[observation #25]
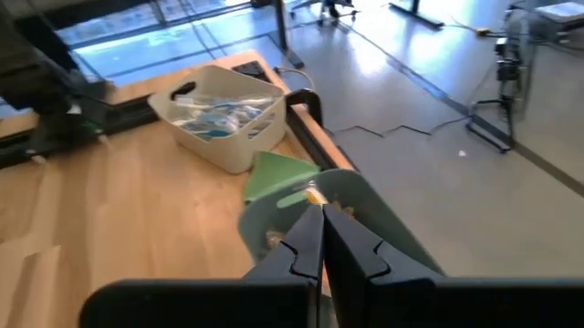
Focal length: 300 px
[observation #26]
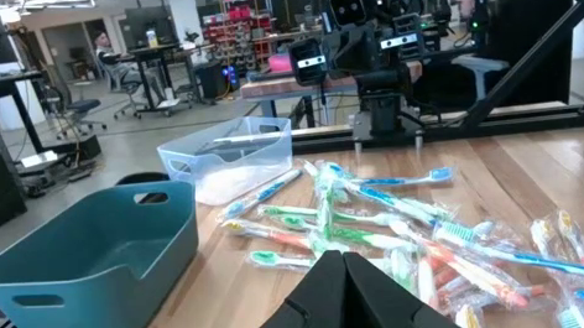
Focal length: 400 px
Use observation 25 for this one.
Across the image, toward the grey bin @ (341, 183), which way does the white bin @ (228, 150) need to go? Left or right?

Right.

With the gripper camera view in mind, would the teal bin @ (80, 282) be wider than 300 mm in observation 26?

No.

